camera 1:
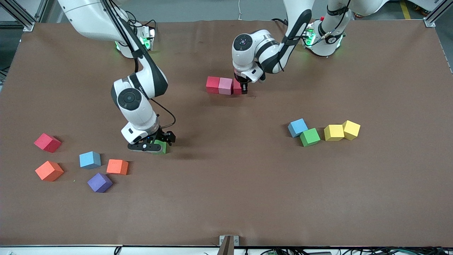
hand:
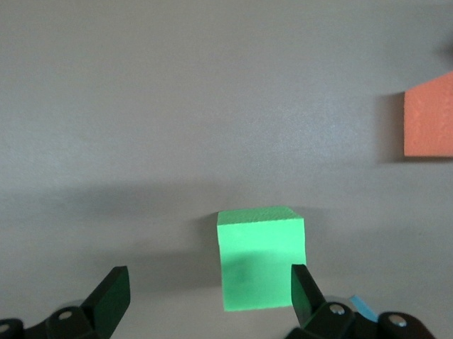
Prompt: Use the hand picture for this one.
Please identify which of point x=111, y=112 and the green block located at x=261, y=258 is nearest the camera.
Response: Pretty sure it's the green block located at x=261, y=258.

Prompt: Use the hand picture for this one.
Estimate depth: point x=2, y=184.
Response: It's 242 mm away.

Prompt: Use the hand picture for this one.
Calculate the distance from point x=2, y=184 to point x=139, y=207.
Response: It's about 122 mm.

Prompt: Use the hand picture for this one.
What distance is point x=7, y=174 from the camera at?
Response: Looks like 242 mm.

